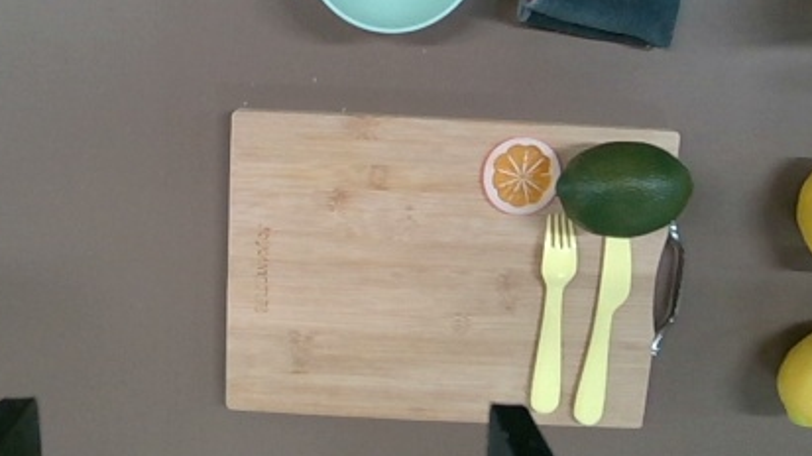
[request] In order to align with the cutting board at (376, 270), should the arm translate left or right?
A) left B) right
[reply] B
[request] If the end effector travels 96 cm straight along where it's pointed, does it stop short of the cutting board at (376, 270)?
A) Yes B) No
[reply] B
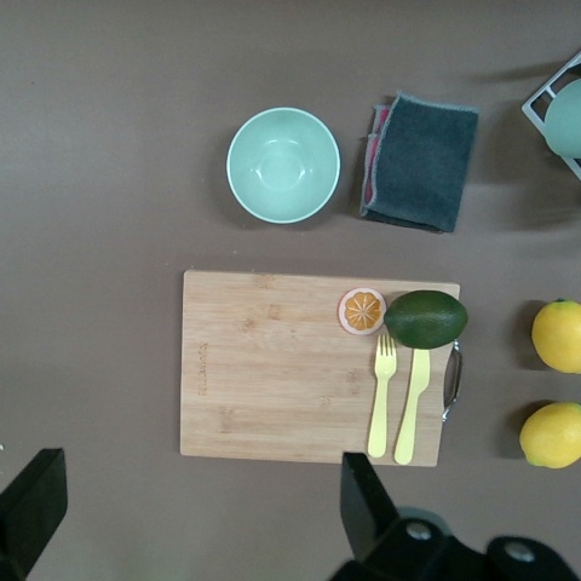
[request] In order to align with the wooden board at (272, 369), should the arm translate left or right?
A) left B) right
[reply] B
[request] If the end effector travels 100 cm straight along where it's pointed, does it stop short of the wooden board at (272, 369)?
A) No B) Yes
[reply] A
